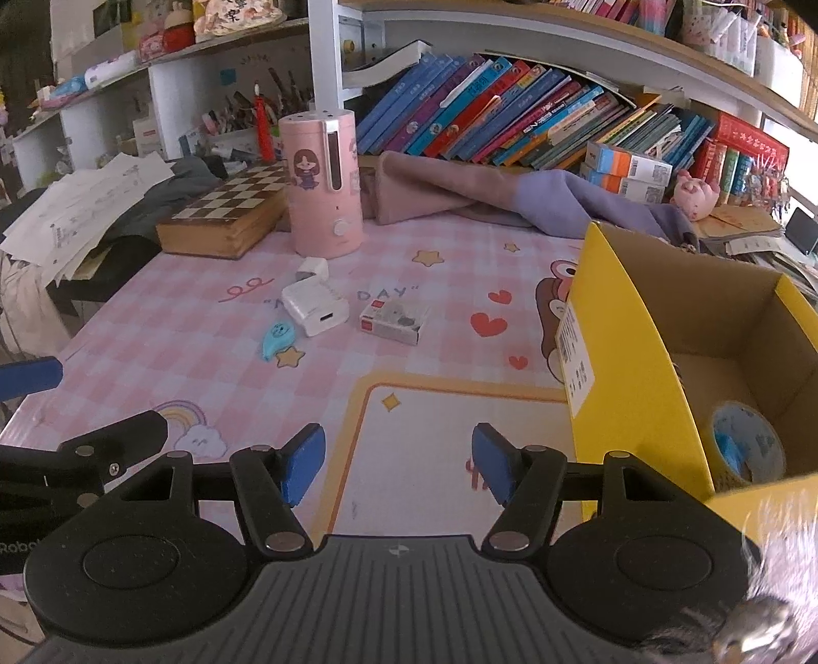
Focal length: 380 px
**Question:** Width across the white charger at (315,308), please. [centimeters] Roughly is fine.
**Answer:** 5cm

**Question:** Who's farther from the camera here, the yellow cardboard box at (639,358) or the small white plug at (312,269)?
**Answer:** The small white plug

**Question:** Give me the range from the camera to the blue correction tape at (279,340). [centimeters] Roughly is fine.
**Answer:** 32cm

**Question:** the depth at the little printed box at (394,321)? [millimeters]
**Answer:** 325mm

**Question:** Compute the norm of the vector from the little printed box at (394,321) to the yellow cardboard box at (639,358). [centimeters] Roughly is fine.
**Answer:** 20cm

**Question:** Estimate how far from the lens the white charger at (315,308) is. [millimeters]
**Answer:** 324mm

